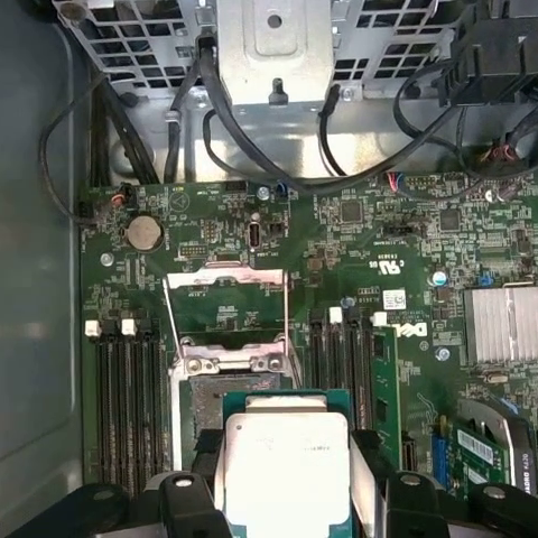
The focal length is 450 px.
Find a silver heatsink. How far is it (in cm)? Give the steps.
Pixel: (509, 330)
Opposite edges: (506, 288), (511, 362)
Span in the image = √((511 − 506)² + (362 − 288)²) = 74 px
Physical span ≈ 4.1 cm
Distance = focal length × physical span ÷ span in the image = 450 × 4.1 ÷ 74 = 24.9 cm
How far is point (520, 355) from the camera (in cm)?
24.6
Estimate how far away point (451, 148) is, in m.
0.265
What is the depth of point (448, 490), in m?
0.241
